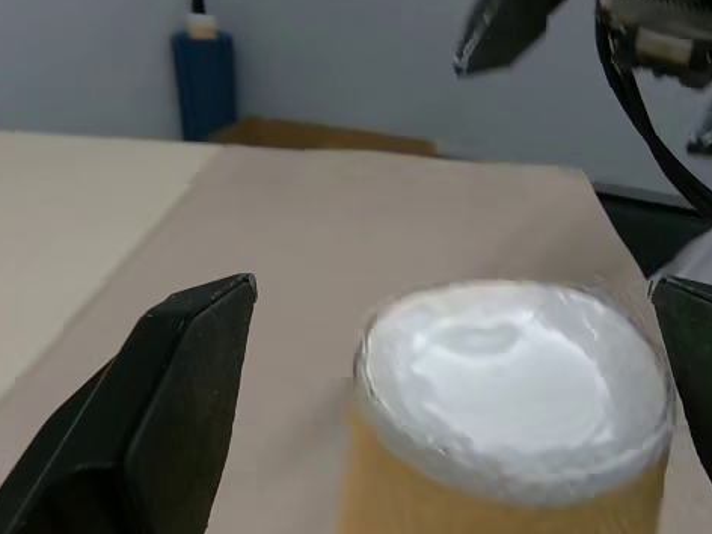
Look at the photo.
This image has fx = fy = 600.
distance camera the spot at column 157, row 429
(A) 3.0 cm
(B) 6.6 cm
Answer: (B)
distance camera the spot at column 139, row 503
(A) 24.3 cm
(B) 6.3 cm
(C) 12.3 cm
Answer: (B)
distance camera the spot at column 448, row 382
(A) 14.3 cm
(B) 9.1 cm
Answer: (B)
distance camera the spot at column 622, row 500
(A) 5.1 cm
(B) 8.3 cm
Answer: (B)
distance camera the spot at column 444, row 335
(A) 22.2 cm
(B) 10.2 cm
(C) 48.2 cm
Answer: (B)
